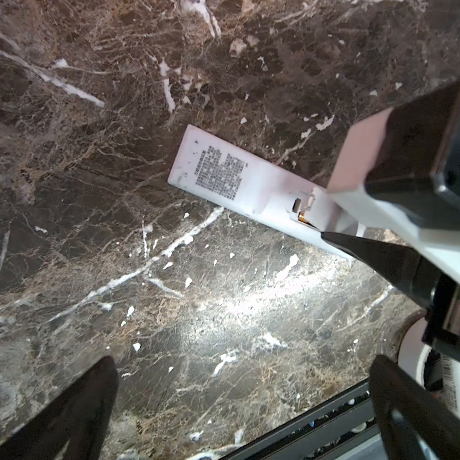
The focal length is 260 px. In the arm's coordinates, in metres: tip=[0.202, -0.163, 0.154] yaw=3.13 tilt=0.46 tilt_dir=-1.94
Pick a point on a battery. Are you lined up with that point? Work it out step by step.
Battery: pixel (303, 217)
Where the gripper would land: (210, 274)
Error right in the picture: about 0.068 m
Error up in the picture: about 0.050 m
Picture right, in the arm's axes = (cos(yaw), sin(yaw)) = (cos(3.13), sin(3.13)) = (-1.000, 0.012)
Picture up, in the arm's axes = (-sin(yaw), cos(yaw)) = (-0.012, -1.000)
Move = error right * picture right + error up * picture up = 0.068 * (-1.000, 0.012) + 0.050 * (-0.012, -1.000) = (-0.069, -0.049) m
Goal = tip + move = (0.202, -0.163) + (-0.069, -0.049) = (0.133, -0.212) m
Distance to move = sqrt((-0.069)^2 + (-0.049)^2) = 0.085 m
Lined up (within 0.02 m)? 0.085 >= 0.02, so no
